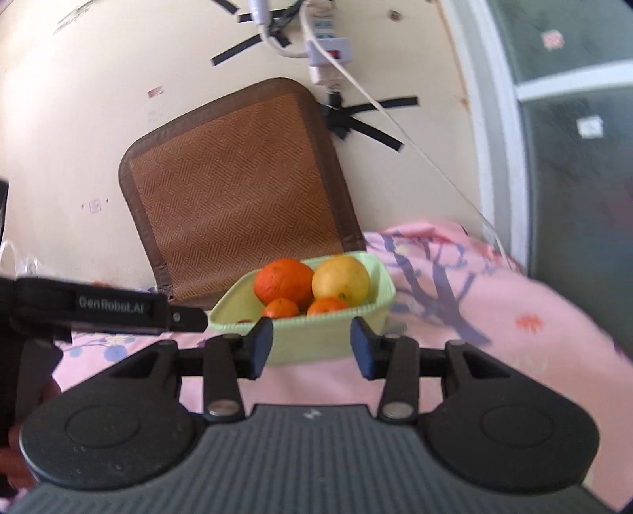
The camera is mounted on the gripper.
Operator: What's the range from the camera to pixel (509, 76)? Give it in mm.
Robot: 299 millimetres, roughly.
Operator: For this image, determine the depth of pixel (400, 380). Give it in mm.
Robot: Approximately 68 millimetres.
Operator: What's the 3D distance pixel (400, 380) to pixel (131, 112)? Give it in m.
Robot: 0.591 metres
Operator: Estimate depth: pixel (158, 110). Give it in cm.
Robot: Close to 43.3 centimetres.
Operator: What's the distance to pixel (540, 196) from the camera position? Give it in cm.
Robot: It's about 33.3 centimetres away.
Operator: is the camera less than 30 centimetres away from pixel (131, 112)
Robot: No.
